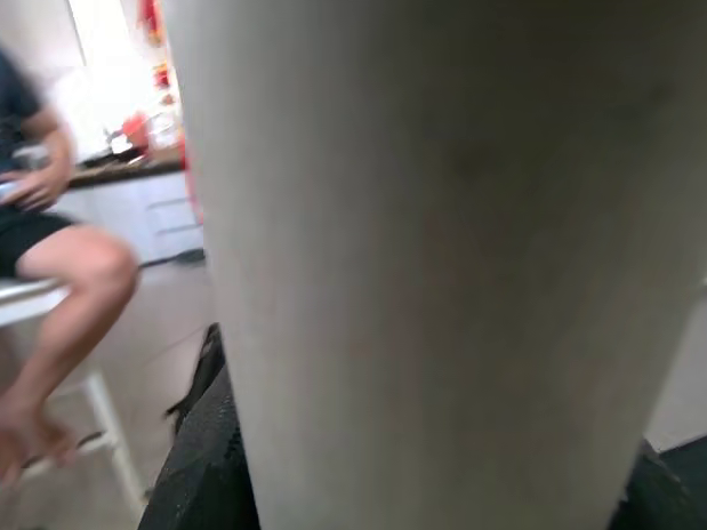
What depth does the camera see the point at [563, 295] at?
4.4 centimetres

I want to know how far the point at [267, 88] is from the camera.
4.4 centimetres

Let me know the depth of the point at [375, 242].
4.5 centimetres

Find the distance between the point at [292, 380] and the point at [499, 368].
2.4 centimetres

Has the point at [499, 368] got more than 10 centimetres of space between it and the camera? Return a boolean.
false

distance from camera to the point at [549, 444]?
5.4 centimetres

